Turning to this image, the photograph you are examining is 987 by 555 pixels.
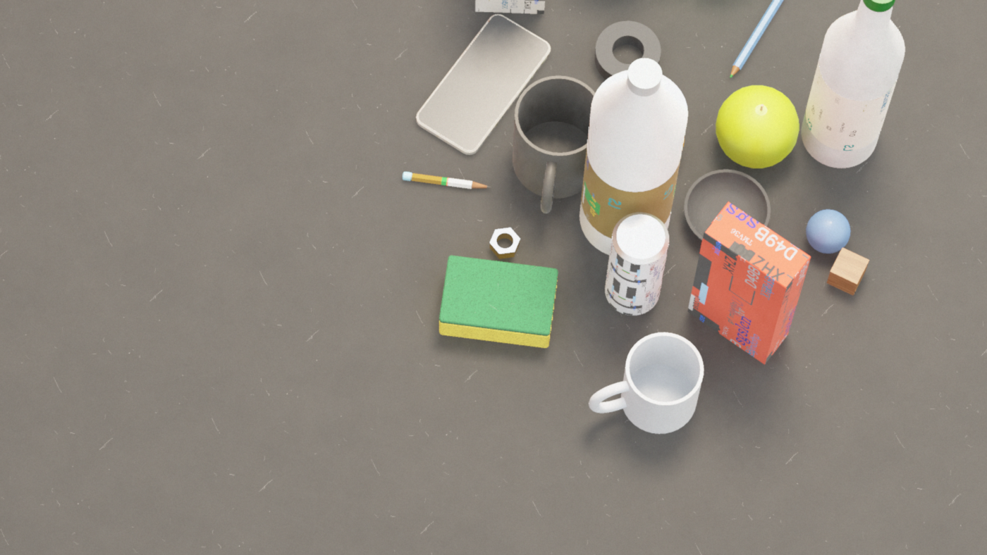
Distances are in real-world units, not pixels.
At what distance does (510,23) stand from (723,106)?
240 mm

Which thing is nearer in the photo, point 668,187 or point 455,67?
point 668,187

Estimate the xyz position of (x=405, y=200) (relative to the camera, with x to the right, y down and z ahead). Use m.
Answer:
(-0.086, -0.076, 2.898)

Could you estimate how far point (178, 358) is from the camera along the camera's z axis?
2829mm

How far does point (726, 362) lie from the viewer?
2837mm

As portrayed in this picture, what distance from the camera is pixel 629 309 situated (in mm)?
2836

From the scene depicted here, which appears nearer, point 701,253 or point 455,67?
point 701,253

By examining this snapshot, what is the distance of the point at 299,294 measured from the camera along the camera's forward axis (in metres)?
2.857

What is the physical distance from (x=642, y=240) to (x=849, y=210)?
269mm

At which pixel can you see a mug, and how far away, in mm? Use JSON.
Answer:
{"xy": [656, 384], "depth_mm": 2823}

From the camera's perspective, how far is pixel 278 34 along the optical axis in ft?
9.733

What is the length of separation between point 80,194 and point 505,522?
1.754ft

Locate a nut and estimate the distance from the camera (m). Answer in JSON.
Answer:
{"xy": [506, 235], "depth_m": 2.877}

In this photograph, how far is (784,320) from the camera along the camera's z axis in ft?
9.087

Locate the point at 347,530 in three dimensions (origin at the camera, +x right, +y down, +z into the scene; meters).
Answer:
(-0.136, 0.237, 2.765)

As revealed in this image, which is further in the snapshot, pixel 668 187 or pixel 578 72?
pixel 578 72

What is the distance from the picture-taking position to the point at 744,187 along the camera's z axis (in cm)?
289.7

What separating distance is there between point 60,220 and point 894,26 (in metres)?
0.826

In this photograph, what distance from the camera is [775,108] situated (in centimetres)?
286.3
